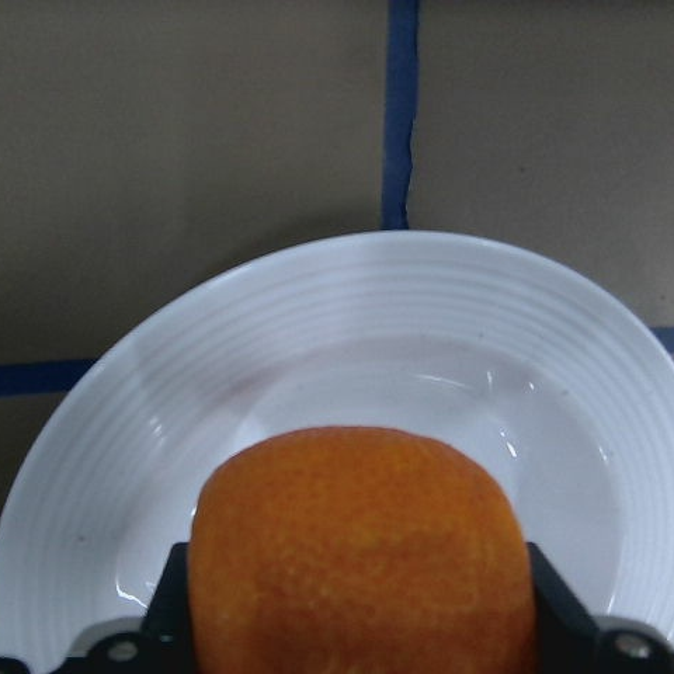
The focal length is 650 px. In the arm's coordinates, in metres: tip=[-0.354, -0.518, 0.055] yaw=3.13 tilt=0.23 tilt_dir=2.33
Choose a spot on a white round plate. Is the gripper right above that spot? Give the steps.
White round plate: at (472, 343)
Going straight down, the gripper lands at: (309, 469)
Error right in the image ≈ 0.044 m
Error up in the image ≈ 0.047 m
Image right, in the arm's axes = (cos(yaw), sin(yaw)) = (cos(3.13), sin(3.13)) = (-1.000, 0.012)
Image up, in the arm's axes = (-sin(yaw), cos(yaw)) = (-0.012, -1.000)
Move = error right · image right + error up · image up = 0.044 · (-1.000, 0.012) + 0.047 · (-0.012, -1.000) = (-0.045, -0.046) m
New position = tip + move = (-0.354, -0.518) + (-0.045, -0.046) = (-0.399, -0.564) m
Distance to move = √((-0.045)² + (-0.046)²) = 0.064 m
Lined up (within 0.02 m)? 0.064 ≥ 0.02, so no
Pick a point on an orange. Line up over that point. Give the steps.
Orange: at (357, 551)
Going straight down, the gripper lands at: (309, 469)
Error right in the image ≈ -0.006 m, after correcting for the viewing angle (in raw pixels, the point is right of the landing spot)
Error up in the image ≈ 0.028 m, after correcting for the viewing angle (in raw pixels, the point is below the landing spot)
Image right, in the arm's axes = (cos(yaw), sin(yaw)) = (cos(3.13), sin(3.13)) = (-1.000, 0.012)
Image up, in the arm's axes = (-sin(yaw), cos(yaw)) = (-0.012, -1.000)
Move = error right · image right + error up · image up = -0.006 · (-1.000, 0.012) + 0.028 · (-0.012, -1.000) = (0.006, -0.028) m
New position = tip + move = (-0.354, -0.518) + (0.006, -0.028) = (-0.348, -0.546) m
Distance to move = √(0.006² + (-0.028)²) = 0.029 m
Already lined up (within 0.02 m)? 0.029 ≥ 0.02, so no
